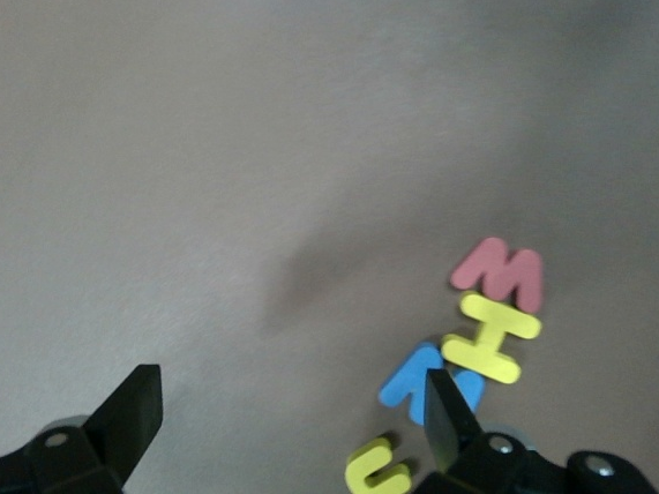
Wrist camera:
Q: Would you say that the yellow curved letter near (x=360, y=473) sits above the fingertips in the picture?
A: No.
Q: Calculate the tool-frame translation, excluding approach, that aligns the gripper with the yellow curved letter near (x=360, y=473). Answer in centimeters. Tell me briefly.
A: Shift 2.7 centimeters right and 4.8 centimeters down.
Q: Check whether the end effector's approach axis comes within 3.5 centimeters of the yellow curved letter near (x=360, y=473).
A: no
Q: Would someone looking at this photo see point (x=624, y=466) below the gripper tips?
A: Yes.
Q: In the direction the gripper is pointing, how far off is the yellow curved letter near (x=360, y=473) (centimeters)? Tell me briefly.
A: 2.2 centimeters from the fingertips.
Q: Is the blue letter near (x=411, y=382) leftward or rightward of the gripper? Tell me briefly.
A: Right!
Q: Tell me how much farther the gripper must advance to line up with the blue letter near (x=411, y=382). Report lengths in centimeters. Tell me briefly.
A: Roughly 2.0 centimeters ahead of the tips.
